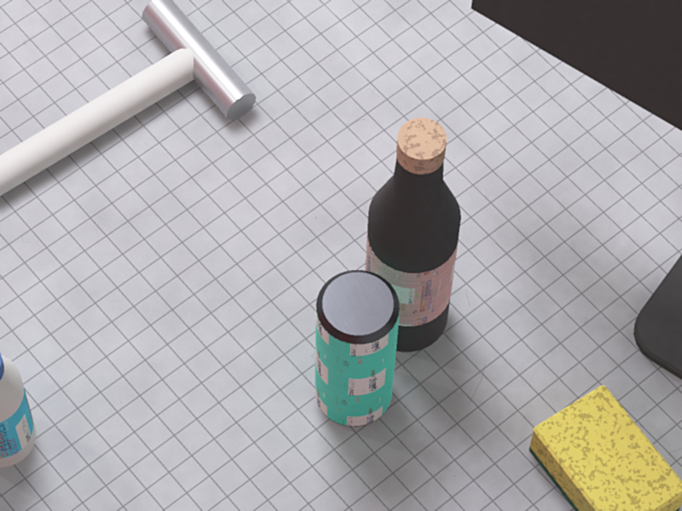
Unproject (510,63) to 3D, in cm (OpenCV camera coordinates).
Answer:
(12.8, -14.5, 154.4)

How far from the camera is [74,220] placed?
1471 mm

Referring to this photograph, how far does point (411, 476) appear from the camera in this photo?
4.524 ft

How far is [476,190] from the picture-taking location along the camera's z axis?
1489 mm

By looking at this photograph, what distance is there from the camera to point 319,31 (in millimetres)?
1555

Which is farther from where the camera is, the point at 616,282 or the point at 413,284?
the point at 616,282

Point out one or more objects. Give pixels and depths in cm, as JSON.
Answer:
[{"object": "can", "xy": [355, 347], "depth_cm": 128.5}]

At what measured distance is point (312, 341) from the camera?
1.427m

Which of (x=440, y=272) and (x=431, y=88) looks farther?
(x=431, y=88)

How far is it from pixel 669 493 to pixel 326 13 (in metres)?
0.468

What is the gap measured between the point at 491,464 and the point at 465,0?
1.268 ft

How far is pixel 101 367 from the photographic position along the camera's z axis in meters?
1.415

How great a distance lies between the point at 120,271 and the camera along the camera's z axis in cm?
145.2

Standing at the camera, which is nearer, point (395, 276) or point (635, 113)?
point (395, 276)

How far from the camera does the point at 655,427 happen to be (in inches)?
55.10

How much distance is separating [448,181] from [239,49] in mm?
193

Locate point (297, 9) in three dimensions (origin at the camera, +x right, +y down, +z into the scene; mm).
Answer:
(-34, -188, 1565)

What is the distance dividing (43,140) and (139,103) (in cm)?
7.7
